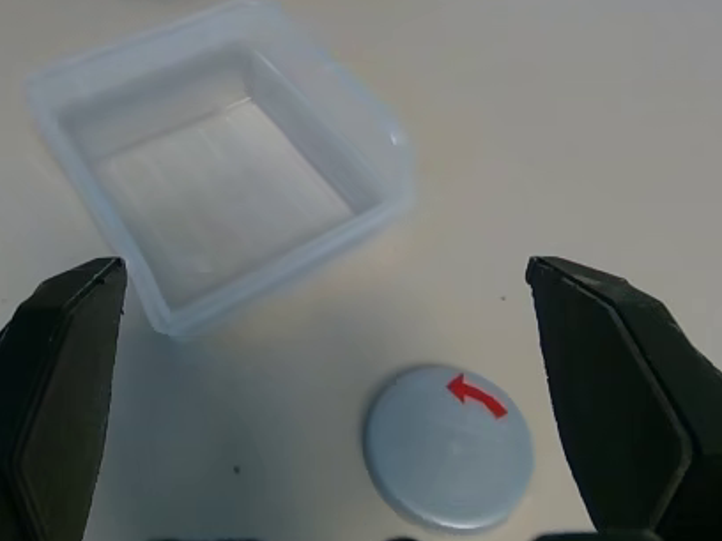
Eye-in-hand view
Operator: What depth would a depth sensor at the camera report for the cap? (in centimetres) Leave out the unit.
Robot: 21.8
Operator: Does the cap measure less than 7 centimetres from side to side?
Robot: yes
